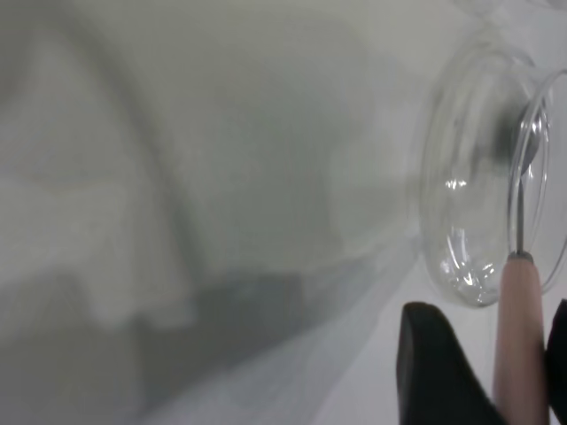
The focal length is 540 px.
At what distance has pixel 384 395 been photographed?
0.169m

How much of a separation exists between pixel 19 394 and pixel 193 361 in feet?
0.111

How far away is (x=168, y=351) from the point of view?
104 millimetres

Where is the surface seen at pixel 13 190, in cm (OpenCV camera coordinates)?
(-4.0, -0.4, 7.9)

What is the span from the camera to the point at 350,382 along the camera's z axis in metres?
0.154

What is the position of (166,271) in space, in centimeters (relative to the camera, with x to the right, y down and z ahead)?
(-2.3, 1.0, 10.2)

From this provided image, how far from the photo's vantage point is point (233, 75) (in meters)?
0.108

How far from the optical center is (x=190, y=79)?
0.100m

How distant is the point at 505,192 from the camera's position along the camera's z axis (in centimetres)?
21.9

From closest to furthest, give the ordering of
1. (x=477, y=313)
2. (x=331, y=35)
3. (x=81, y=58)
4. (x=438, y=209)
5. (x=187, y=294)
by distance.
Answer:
(x=81, y=58) < (x=187, y=294) < (x=331, y=35) < (x=438, y=209) < (x=477, y=313)

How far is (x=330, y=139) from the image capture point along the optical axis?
0.436ft

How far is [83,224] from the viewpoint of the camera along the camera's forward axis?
3.47 inches

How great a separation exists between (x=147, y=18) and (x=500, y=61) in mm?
149

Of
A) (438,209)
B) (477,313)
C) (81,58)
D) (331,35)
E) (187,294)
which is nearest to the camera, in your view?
(81,58)

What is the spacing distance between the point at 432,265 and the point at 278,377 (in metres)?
0.075

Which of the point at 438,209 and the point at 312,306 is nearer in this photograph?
the point at 312,306

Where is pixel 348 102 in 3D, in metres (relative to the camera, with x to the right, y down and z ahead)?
(0.015, -0.029, 0.137)

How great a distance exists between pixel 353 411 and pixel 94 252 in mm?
97

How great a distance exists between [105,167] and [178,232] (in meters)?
0.019

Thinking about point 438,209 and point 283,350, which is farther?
point 438,209

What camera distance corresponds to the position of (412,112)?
0.160m

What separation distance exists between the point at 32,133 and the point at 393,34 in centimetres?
10.2

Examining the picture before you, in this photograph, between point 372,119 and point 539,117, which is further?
point 539,117
